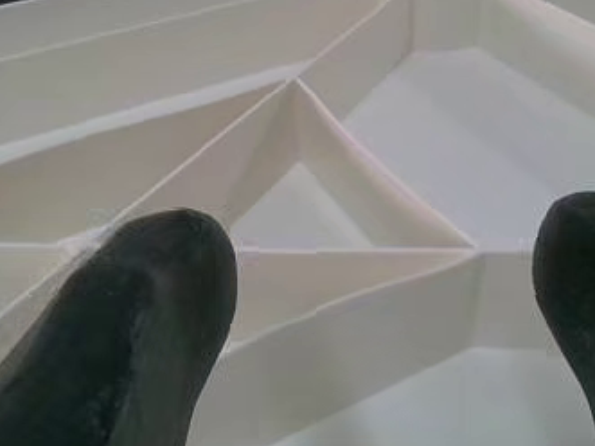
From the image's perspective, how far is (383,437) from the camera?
0.175 metres

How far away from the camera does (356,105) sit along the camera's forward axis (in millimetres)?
295

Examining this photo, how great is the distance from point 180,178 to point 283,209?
4.6 centimetres

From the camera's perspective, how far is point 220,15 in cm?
28.9

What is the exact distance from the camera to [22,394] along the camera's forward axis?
6.2 cm

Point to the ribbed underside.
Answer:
(335, 108)

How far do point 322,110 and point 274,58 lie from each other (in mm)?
89

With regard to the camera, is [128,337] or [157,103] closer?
[128,337]

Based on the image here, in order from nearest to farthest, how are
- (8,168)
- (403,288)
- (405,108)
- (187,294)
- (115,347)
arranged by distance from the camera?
(115,347) < (187,294) < (403,288) < (8,168) < (405,108)

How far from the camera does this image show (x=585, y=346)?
0.091 metres

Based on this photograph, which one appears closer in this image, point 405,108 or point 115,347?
point 115,347

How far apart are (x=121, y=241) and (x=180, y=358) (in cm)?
1.5

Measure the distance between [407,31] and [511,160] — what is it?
86 mm

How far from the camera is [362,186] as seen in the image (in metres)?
0.222

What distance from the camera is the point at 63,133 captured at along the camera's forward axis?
0.282 metres

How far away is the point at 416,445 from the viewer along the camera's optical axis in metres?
0.173

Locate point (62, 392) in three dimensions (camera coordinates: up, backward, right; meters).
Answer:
(-0.014, -0.062, -0.019)

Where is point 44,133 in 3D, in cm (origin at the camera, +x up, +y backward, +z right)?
(3.5, -28.2, -9.7)
